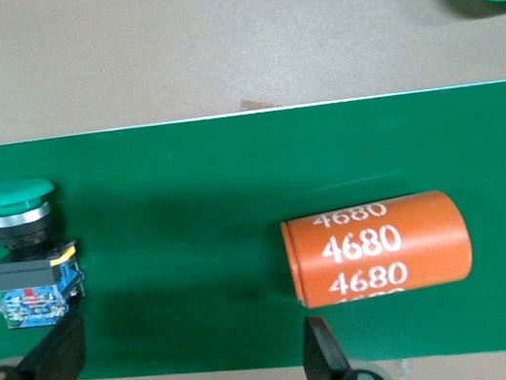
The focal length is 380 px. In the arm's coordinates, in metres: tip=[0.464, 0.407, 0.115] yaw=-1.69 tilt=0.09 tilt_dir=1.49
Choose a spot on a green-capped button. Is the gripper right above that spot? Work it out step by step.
Green-capped button: pixel (18, 197)
Where the gripper would land: (210, 284)
Offset right in the picture ≈ -0.097 m
Offset up in the picture ≈ 0.054 m
Picture right, in the arm's axes = (cos(yaw), sin(yaw)) = (cos(-1.69), sin(-1.69)) = (-0.119, -0.993)
Picture up, in the arm's axes = (-sin(yaw), cos(yaw)) = (0.993, -0.119)
Move = offset right · picture right + offset up · picture up = -0.097 · (-0.119, -0.993) + 0.054 · (0.993, -0.119) = (0.065, 0.090) m
Goal = tip + move = (0.464, 0.407) + (0.065, 0.090) = (0.529, 0.497) m
Length of the move = √(0.065² + 0.090²) = 0.111 m
Lined up (within 0.02 m)? 0.111 ≥ 0.02, so no
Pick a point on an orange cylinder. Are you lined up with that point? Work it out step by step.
Orange cylinder: pixel (403, 243)
Where the gripper would land: (210, 284)
Offset right in the picture ≈ 0.095 m
Offset up in the picture ≈ 0.032 m
Picture right, in the arm's axes = (cos(yaw), sin(yaw)) = (cos(-1.69), sin(-1.69)) = (-0.119, -0.993)
Picture up, in the arm's axes = (-sin(yaw), cos(yaw)) = (0.993, -0.119)
Move = offset right · picture right + offset up · picture up = 0.095 · (-0.119, -0.993) + 0.032 · (0.993, -0.119) = (0.020, -0.098) m
Goal = tip + move = (0.464, 0.407) + (0.020, -0.098) = (0.484, 0.309) m
Length of the move = √(0.020² + (-0.098)²) = 0.100 m
Lined up (within 0.02 m)? 0.100 ≥ 0.02, so no
